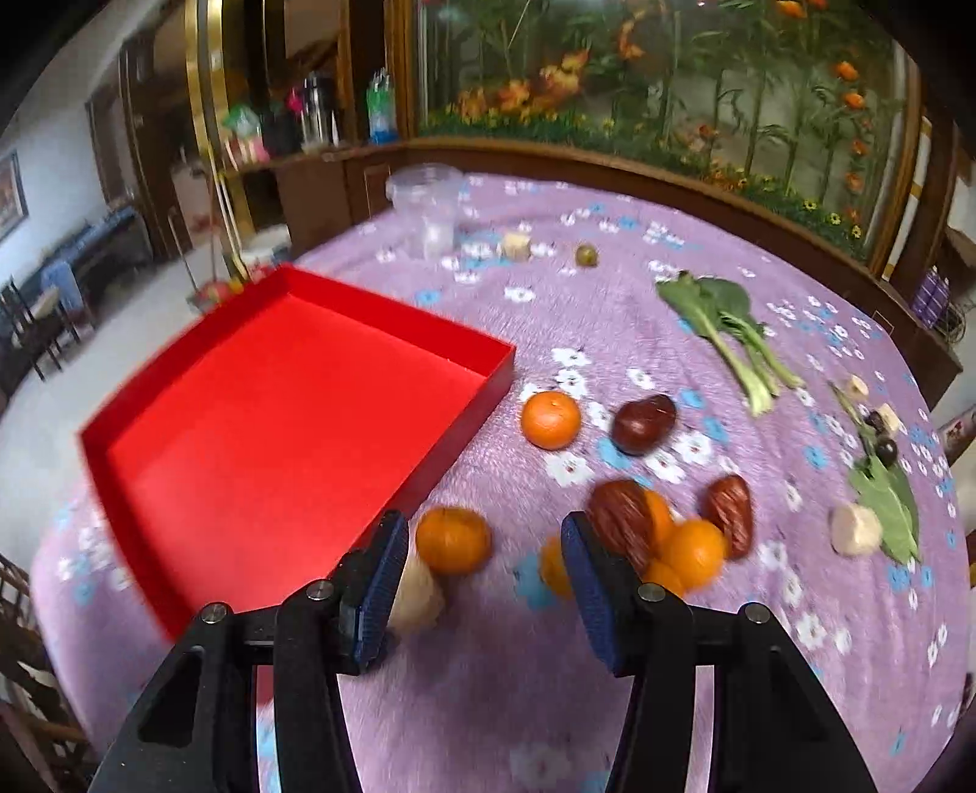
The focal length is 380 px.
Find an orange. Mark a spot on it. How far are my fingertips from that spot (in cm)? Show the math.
Where the fingertips would meet: at (485, 524), depth ≈ 12.9 cm
Orange: at (453, 539), depth ≈ 14.6 cm
Ahead = object depth − fingertip depth = 14.6 − 12.9 = 1.7 cm
Right of the fingertips ≈ -1.3 cm
Down from the fingertips ≈ 1.1 cm
Distance = √(ahead² + right² + down²) = √(1.7² + (-1.3)² + 1.1²) = 2.4 cm
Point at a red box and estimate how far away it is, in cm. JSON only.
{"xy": [488, 390], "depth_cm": 20.3}
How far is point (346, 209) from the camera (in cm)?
122.8
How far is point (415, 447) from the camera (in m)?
0.21
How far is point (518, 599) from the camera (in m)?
0.15
